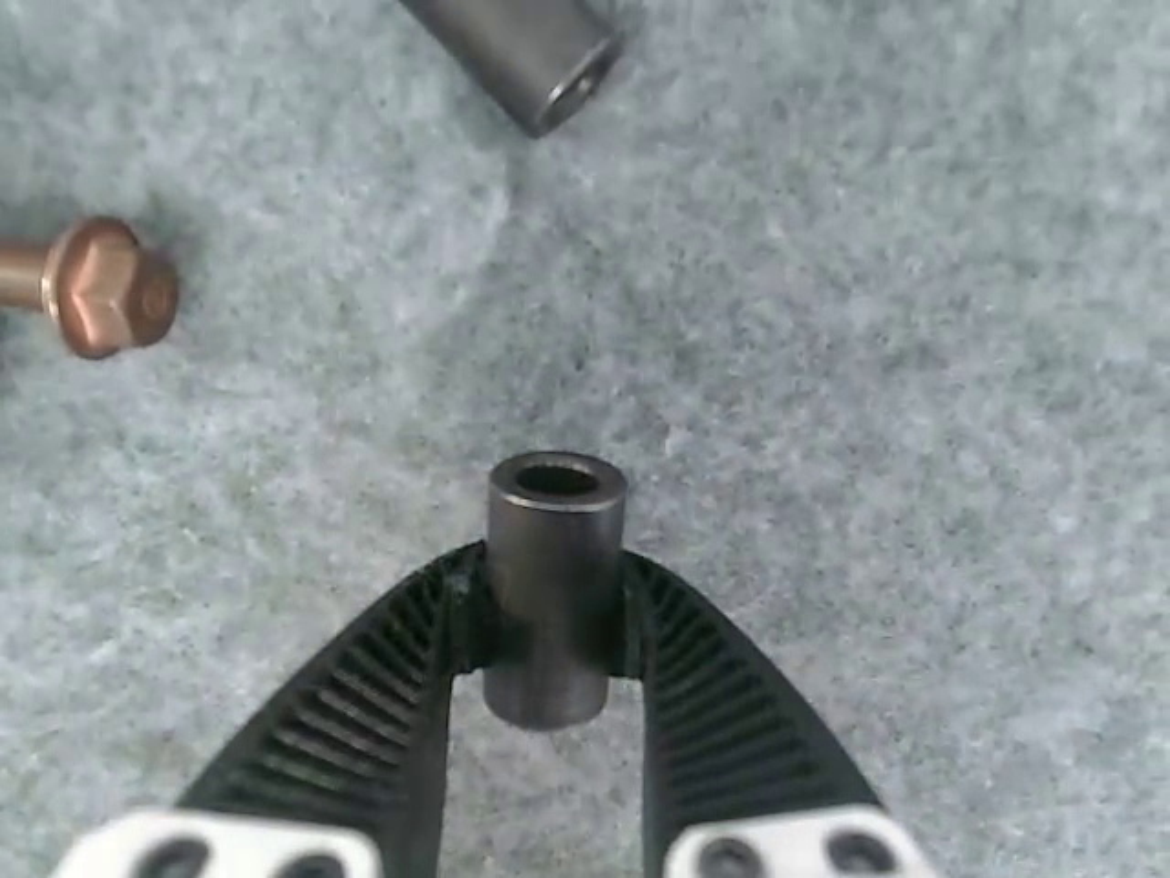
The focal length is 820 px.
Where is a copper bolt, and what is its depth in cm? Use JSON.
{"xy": [106, 291], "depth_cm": 11.6}
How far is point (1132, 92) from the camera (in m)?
0.126
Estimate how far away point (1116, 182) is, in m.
0.128
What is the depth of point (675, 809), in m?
0.081
